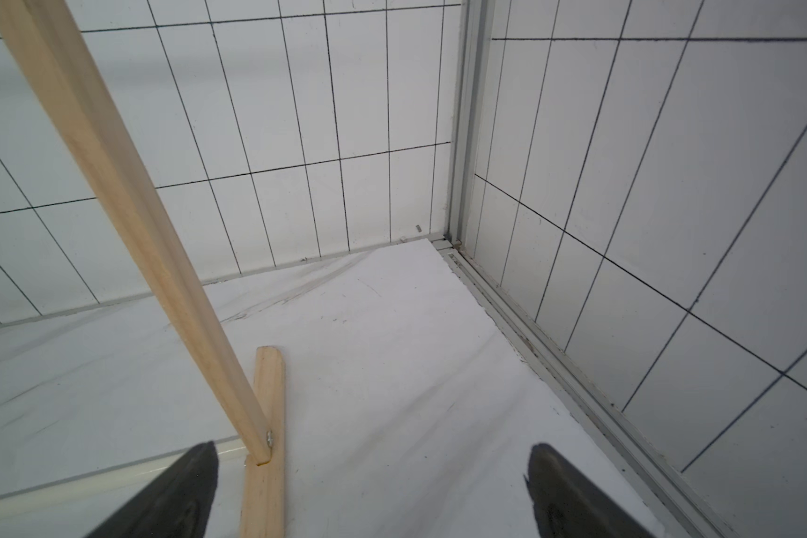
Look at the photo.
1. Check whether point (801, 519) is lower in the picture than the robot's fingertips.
yes
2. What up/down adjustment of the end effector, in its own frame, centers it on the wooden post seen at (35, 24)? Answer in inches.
up: 4.4 inches
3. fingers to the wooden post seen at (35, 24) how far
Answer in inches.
6.6 inches
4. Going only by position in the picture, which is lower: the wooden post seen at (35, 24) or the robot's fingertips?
the robot's fingertips
